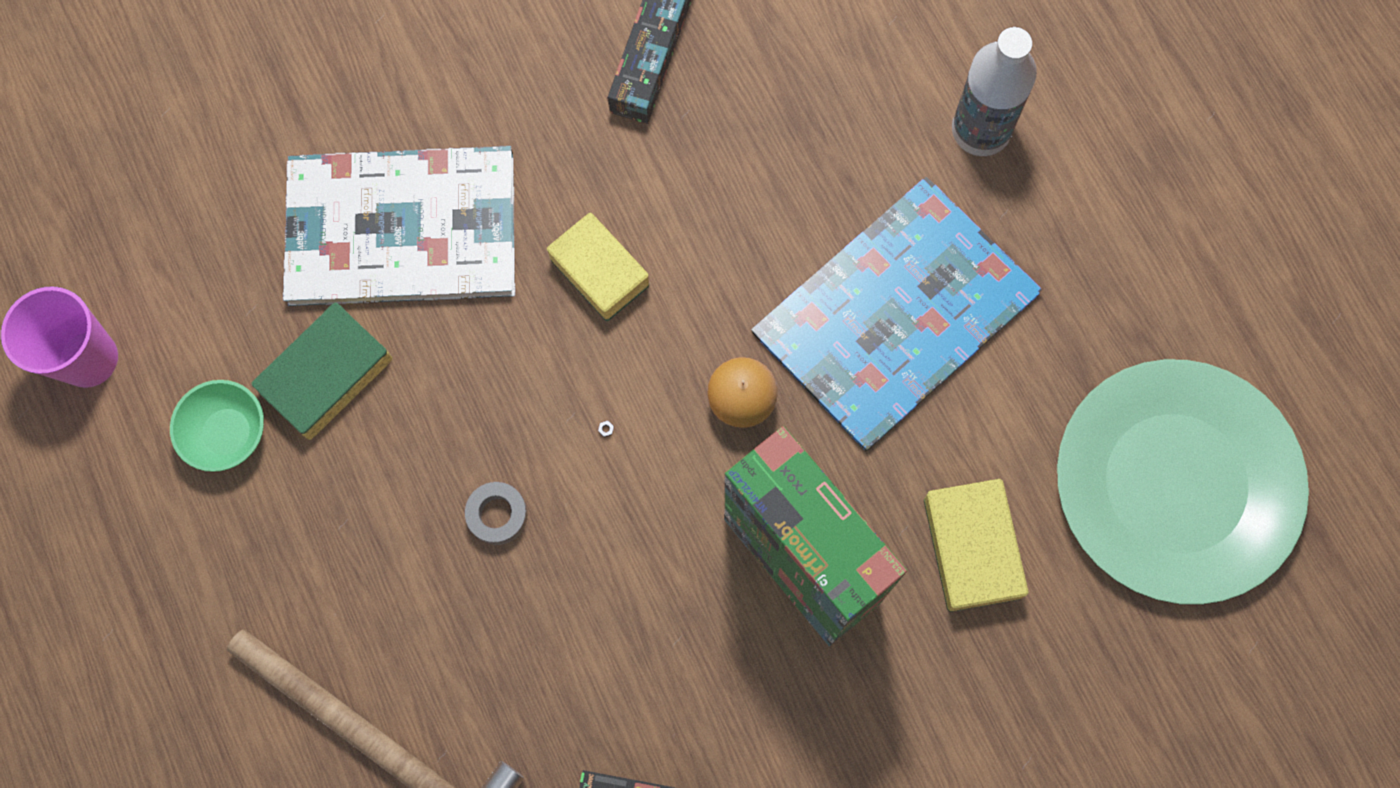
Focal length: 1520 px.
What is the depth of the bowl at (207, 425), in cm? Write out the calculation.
Actual size ≈ 8.7 cm
Endpoints: (170, 425), (263, 425)
Size in pixels = 263 - 170 = 93 px
Distance = focal length × actual size / size in pixels = 1520 × 8.7 / 93 = 142.2 cm
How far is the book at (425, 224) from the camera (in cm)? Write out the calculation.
Actual size ≈ 22.7 cm
Endpoints: (286, 231), (513, 221)
Size in pixels = √((513 - 286)² + (231 - 221)²) = 227 px
Distance = focal length × actual size / size in pixels = 1520 × 22.7 / 227 = 152.0 cm
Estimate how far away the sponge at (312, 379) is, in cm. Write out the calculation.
Actual size ≈ 11.4 cm
Endpoints: (279, 412), (364, 329)
Size in pixels = √((364 - 279)² + (412 - 329)²) = 119 px
Distance = focal length × actual size / size in pixels = 1520 × 11.4 / 119 = 145.6 cm
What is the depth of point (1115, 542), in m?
1.439
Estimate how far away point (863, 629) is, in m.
1.432
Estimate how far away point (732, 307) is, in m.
1.515
